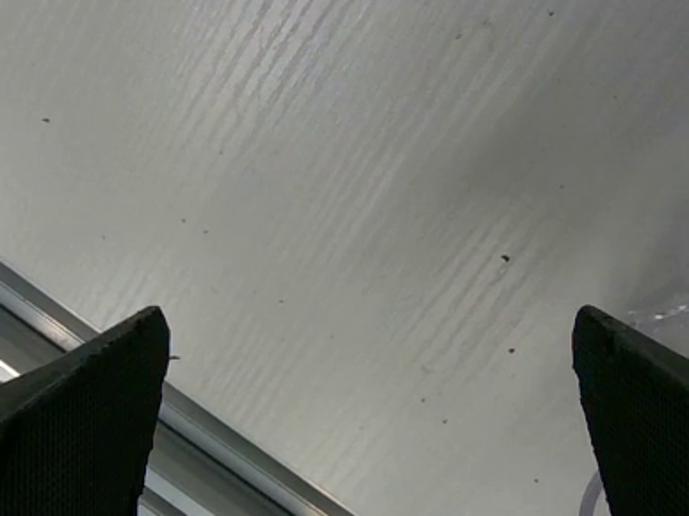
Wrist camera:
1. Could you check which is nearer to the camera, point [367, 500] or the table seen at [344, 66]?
the table seen at [344, 66]
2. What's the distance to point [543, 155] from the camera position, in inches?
approximately 7.5 in
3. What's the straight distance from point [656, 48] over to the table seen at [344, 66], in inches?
approximately 3.3 in
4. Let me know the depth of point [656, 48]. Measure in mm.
approximately 171 mm
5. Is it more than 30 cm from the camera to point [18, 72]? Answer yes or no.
no
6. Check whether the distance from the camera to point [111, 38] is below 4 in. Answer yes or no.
no
